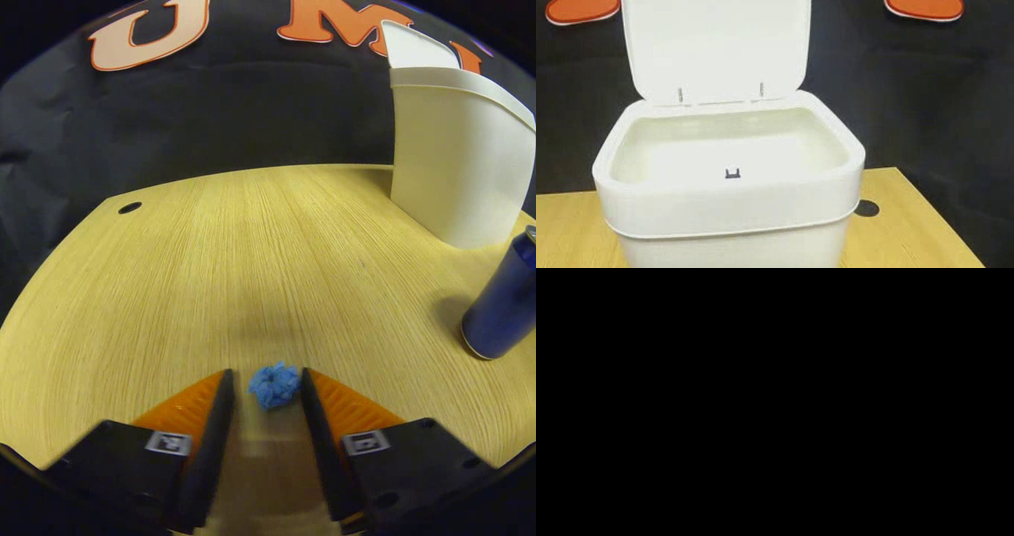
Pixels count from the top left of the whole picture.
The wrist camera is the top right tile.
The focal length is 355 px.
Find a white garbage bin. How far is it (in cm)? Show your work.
Pixel: (730, 260)
Endpoints: (600, 151), (863, 151)
Size in pixels = 863 − 600 = 263 px
Real size ≈ 19.8 cm
Distance = focal length × real size / size in pixels = 355 × 19.8 / 263 = 26.7 cm
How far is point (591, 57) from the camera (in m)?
0.47
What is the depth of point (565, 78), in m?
0.49
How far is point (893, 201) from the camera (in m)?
0.65
